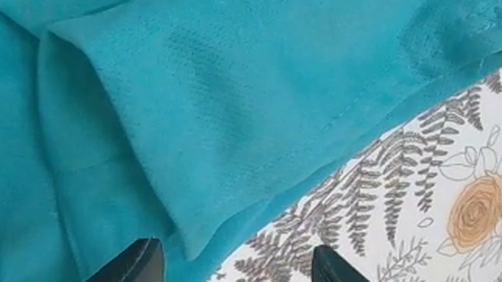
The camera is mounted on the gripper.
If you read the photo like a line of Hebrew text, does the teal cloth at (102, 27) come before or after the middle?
after

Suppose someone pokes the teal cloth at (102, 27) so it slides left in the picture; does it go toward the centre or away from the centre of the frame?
away from the centre

